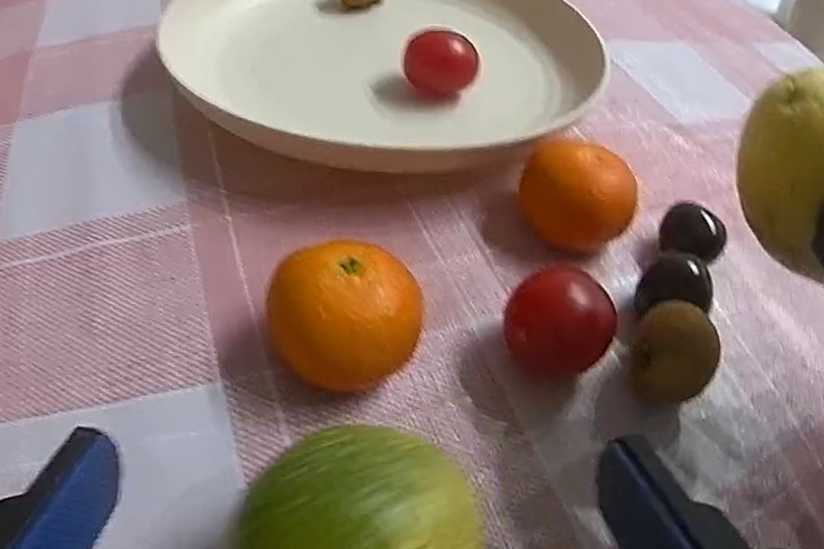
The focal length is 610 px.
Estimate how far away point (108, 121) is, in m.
0.237
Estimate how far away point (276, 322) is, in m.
0.148
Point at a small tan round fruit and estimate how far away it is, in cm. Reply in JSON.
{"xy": [673, 341], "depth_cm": 14.7}
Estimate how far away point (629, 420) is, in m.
0.156
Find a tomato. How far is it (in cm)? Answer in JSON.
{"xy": [557, 314], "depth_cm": 14.9}
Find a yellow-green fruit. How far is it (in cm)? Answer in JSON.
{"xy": [822, 134], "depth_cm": 9.7}
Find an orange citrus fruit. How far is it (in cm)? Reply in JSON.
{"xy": [341, 300], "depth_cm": 14.2}
